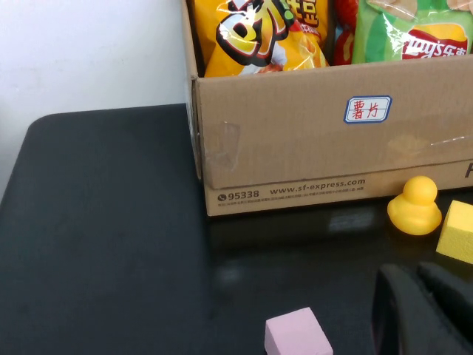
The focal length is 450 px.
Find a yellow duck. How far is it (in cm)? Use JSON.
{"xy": [414, 214], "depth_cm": 43.2}
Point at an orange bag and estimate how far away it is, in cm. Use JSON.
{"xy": [247, 36], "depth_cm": 46.9}
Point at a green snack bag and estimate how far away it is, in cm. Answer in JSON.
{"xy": [396, 29], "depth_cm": 40.7}
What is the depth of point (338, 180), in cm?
44.0
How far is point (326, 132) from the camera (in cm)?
39.8
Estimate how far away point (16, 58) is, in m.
0.57
